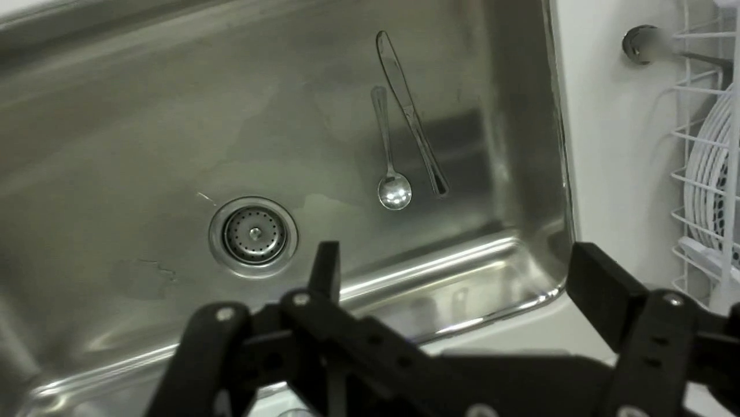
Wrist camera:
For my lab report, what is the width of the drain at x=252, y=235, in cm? Around 11.1 centimeters, I'd say.
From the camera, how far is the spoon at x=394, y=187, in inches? Maybe 21.8 inches.
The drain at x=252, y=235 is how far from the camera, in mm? The depth is 553 millimeters.
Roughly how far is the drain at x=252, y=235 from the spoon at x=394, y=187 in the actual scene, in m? Approximately 0.195 meters.
